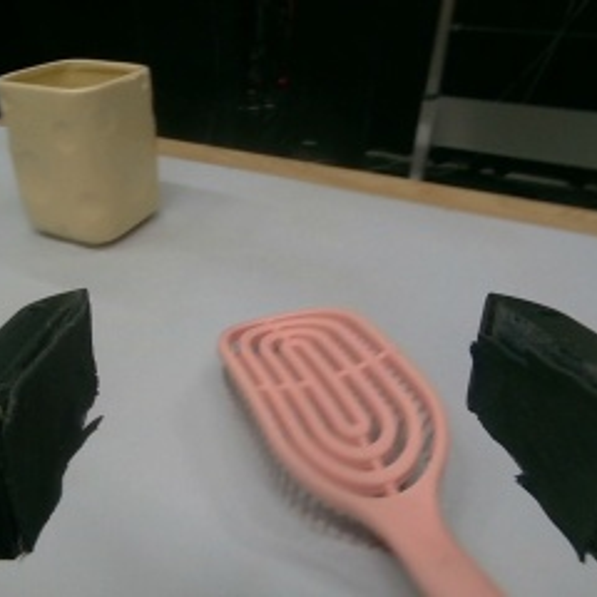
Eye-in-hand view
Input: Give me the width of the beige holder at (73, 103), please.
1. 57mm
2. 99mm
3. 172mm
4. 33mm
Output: 2. 99mm
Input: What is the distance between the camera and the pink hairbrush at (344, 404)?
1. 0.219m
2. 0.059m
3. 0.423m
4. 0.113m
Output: 1. 0.219m
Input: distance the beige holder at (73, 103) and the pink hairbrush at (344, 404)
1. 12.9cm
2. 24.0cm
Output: 2. 24.0cm
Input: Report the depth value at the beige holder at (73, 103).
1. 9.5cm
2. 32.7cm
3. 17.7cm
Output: 2. 32.7cm
